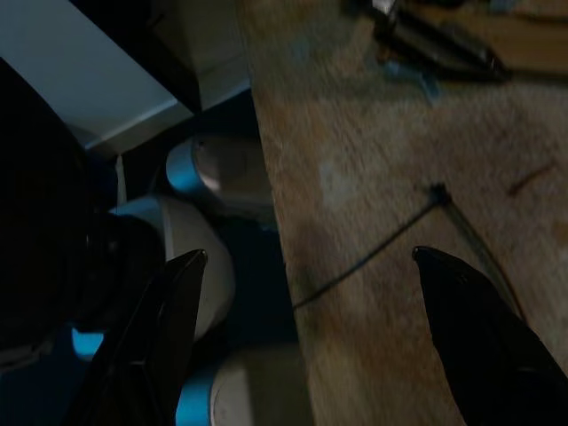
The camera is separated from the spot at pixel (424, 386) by 15.5 cm.
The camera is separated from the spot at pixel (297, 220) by 20.3 cm.
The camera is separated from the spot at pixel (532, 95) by 17.7 cm.
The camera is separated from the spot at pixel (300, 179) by 21.1 cm.
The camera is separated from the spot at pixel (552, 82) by 17.5 cm.
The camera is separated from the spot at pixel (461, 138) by 18.3 cm.
